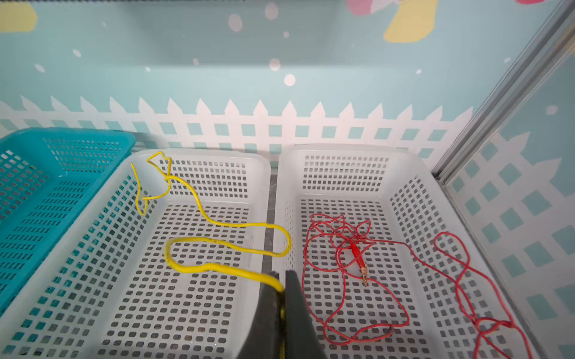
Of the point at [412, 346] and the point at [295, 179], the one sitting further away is the point at [295, 179].
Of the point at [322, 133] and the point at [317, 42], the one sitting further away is the point at [322, 133].
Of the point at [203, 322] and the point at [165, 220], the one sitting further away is the point at [165, 220].
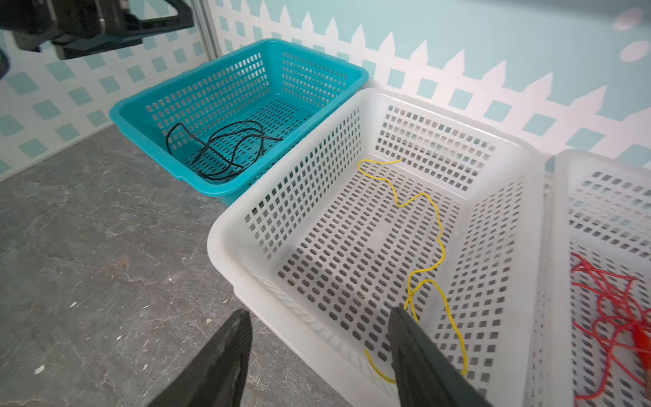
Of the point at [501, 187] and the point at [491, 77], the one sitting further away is the point at [491, 77].
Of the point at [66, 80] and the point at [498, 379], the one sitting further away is the point at [66, 80].
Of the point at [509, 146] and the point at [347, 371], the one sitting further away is the point at [509, 146].
